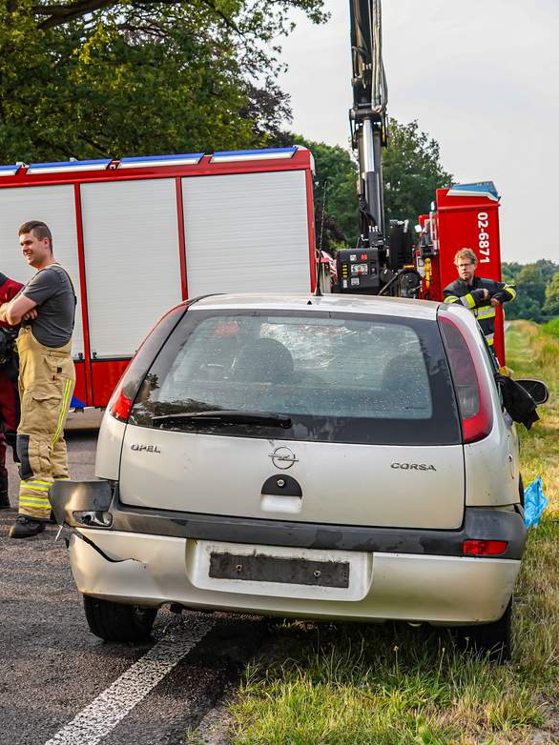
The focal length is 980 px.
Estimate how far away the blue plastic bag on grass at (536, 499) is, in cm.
467.6
